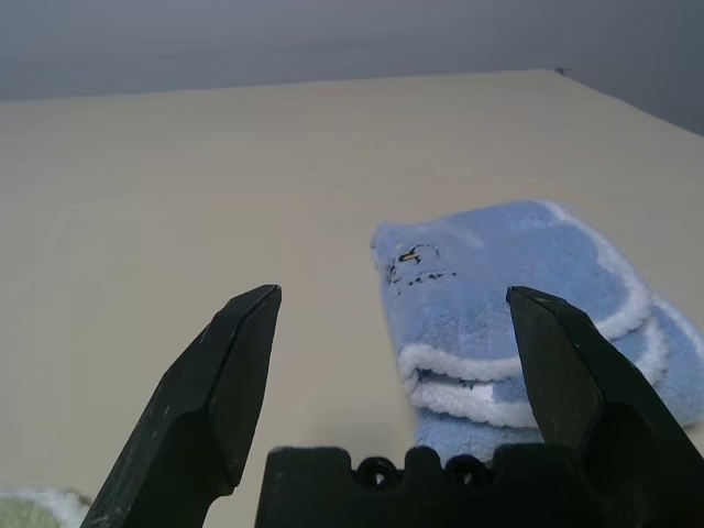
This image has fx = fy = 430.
Comparing the point at [273, 257] and the point at [273, 26], the more distant object is the point at [273, 26].
Comparing the point at [75, 394] and the point at [620, 462], the more distant object is the point at [75, 394].
Comparing the point at [617, 397] and the point at [542, 320], the more distant object is the point at [542, 320].
The distance between the lens and the point at [54, 150] is 0.496 m.
The distance of the point at [273, 257] from the point at [54, 150] is about 0.393 m.
